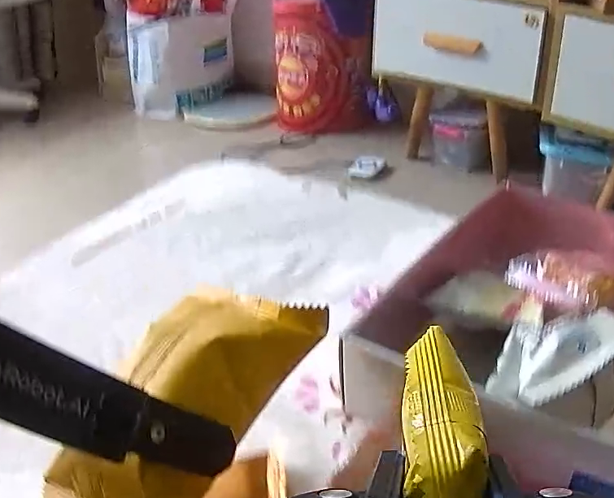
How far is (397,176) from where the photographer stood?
1.293 m

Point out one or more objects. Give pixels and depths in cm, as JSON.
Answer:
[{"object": "yellow snack packet", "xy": [443, 423], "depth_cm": 12.1}]

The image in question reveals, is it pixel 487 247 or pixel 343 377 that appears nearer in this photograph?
pixel 343 377

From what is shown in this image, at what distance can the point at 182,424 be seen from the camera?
151 mm

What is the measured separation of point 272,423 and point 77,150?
152.8 cm

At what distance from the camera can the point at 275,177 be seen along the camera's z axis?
52.5cm

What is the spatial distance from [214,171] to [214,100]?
52.26 inches

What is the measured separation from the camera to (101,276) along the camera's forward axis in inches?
16.11

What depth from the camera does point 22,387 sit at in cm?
10.8

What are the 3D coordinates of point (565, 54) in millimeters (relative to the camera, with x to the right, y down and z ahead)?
(451, -370, 994)

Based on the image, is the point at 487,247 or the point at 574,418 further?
the point at 487,247

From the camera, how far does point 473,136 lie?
125.3cm

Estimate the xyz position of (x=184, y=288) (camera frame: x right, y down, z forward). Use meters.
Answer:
(-0.080, 0.024, 0.389)

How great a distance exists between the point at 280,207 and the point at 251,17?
148.2 cm

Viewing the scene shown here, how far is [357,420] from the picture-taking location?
27.8 centimetres

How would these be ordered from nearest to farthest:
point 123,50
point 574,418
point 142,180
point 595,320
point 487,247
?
1. point 574,418
2. point 595,320
3. point 487,247
4. point 142,180
5. point 123,50

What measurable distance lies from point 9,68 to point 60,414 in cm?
241.7

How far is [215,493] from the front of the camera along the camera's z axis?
0.781 ft
